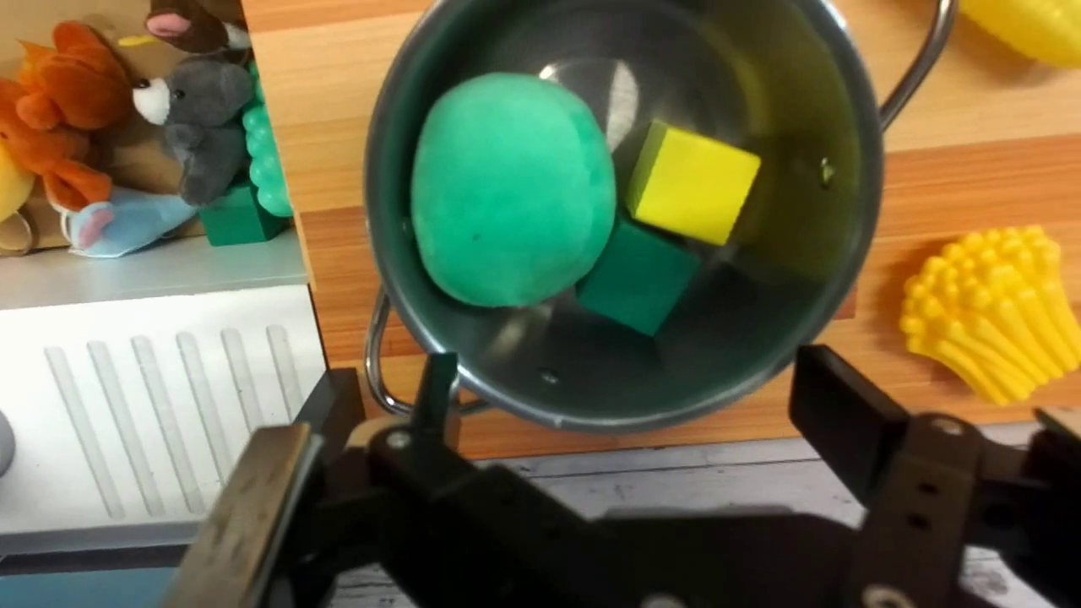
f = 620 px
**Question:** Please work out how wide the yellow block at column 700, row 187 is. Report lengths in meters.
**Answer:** Approximately 0.036 meters.

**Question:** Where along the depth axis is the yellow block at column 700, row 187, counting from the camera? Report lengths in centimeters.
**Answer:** 19.4 centimeters, roughly.

